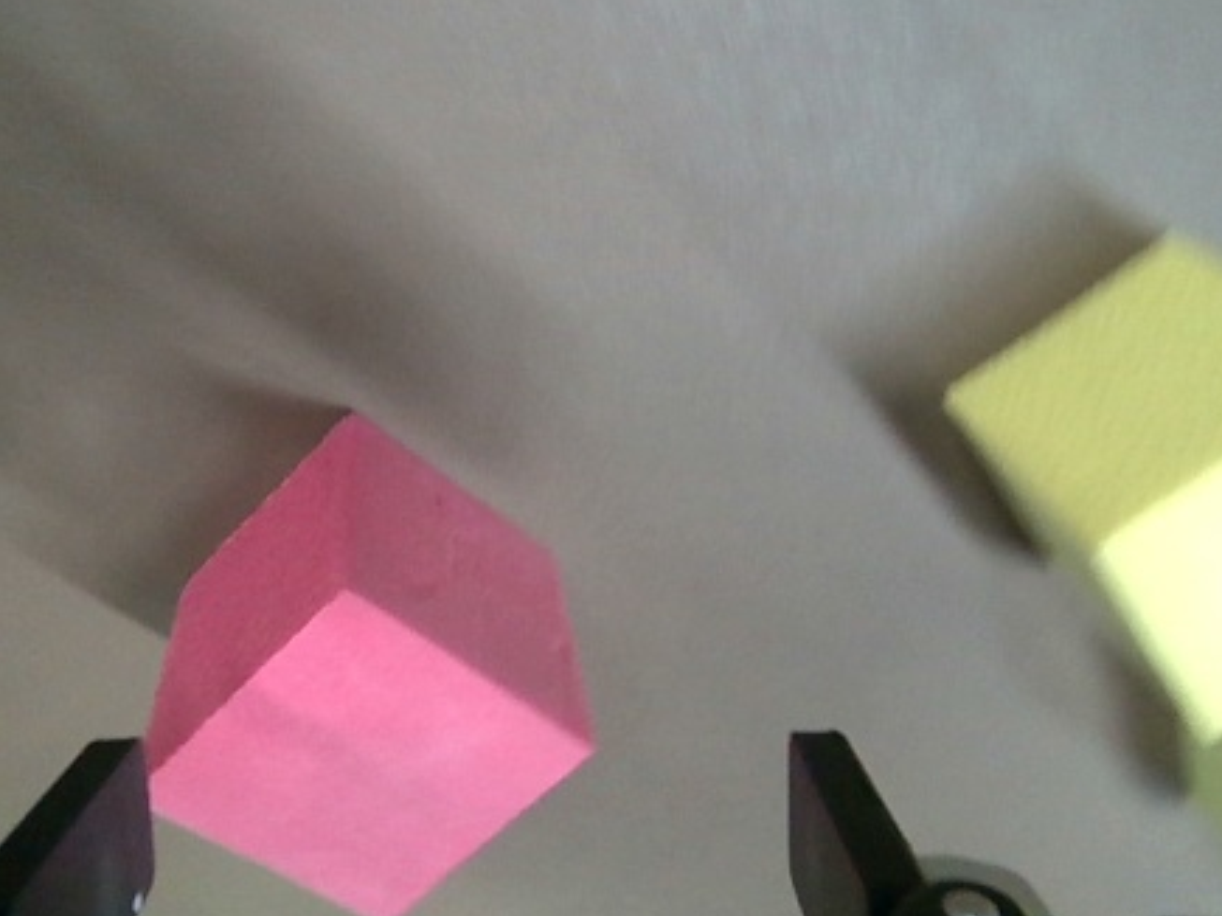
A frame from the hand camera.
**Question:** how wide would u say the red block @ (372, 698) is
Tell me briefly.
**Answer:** About 3.3 inches across.

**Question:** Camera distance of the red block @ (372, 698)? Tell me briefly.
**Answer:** Close to 7.2 inches.

